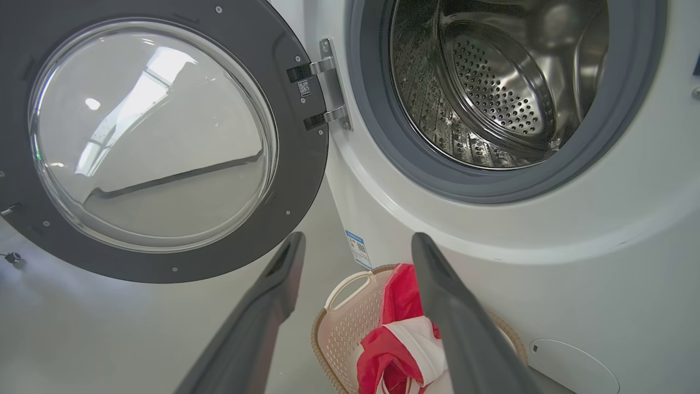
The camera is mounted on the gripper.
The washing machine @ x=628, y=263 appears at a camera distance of 0.218 meters.
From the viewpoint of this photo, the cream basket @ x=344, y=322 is 0.452 meters away.
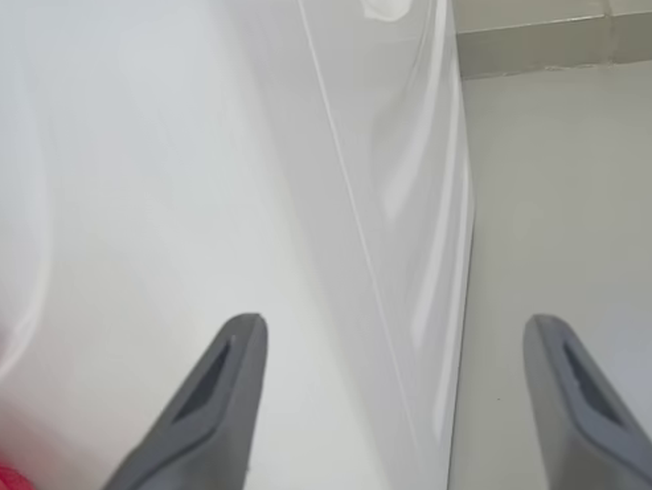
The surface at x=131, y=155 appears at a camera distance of 0.187 meters.
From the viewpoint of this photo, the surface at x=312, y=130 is 0.206 meters away.
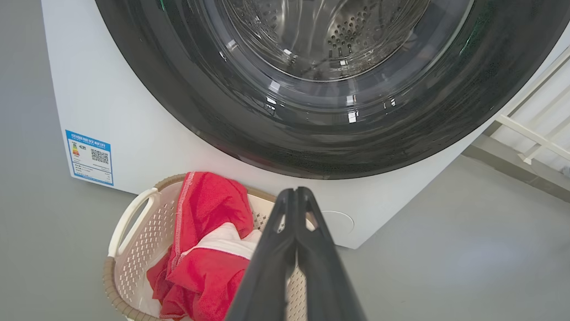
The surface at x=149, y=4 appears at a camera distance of 0.250 meters.
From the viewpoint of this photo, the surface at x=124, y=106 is 0.350 meters away.
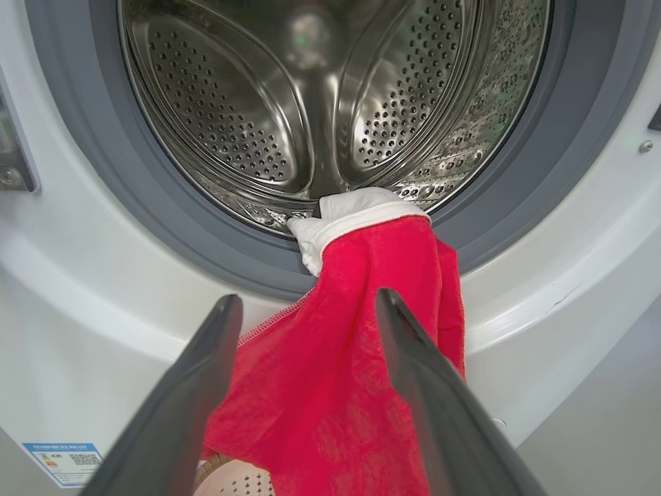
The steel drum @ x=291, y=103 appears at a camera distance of 0.438 meters.
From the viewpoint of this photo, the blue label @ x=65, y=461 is 0.291 meters away.
